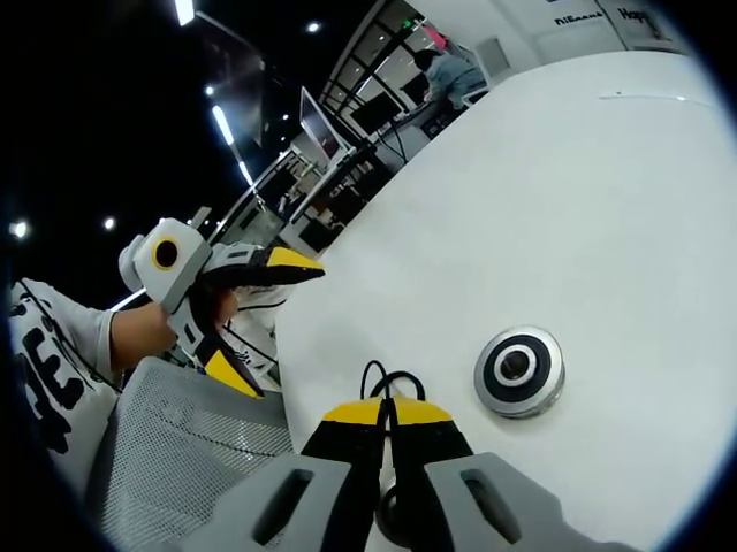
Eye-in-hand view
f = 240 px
- For this image, determine the depth of the spot at pixel (228,214). In mm, please. No need to be exact. Leave out the unit.
= 4273
- For this image, determine the depth of the spot at pixel (337,170). In mm, please. No need to be exact. Leave out the unit.
= 599
- For this image, determine the depth of the spot at pixel (283,127). In mm, please. No need to be exact. Leave out the unit.
= 3824
